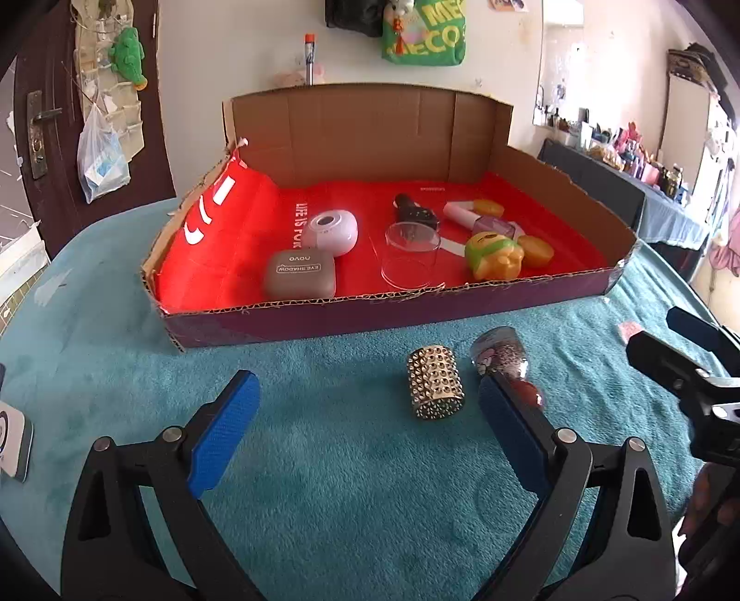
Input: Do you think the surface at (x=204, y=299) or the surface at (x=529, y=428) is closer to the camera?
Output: the surface at (x=529, y=428)
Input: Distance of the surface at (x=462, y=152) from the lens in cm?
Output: ~34.9 centimeters
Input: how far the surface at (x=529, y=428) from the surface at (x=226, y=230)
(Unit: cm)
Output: ~24.5 centimeters
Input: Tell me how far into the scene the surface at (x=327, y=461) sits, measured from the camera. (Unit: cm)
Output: ~11.4 centimeters
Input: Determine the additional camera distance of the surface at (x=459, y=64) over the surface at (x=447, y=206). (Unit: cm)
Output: ~58.9 centimeters
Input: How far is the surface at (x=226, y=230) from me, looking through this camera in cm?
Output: ~21.9 centimeters
